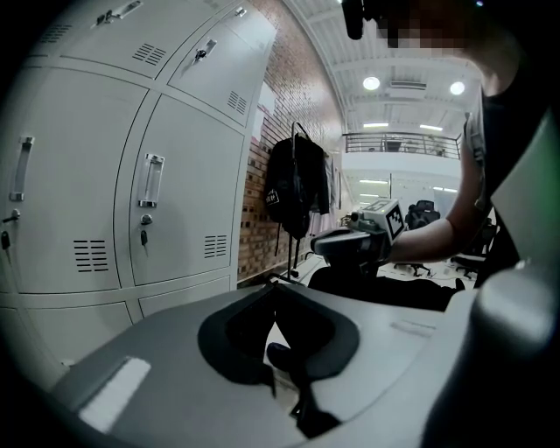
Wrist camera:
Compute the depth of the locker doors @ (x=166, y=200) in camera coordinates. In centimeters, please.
22.8 centimeters

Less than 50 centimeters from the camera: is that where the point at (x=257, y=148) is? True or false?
false

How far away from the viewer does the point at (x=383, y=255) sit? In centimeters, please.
20.7 centimeters

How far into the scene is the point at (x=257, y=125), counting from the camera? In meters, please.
0.995 meters

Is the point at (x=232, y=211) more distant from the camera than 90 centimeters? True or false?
false

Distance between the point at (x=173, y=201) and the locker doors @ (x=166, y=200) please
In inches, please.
0.6 inches

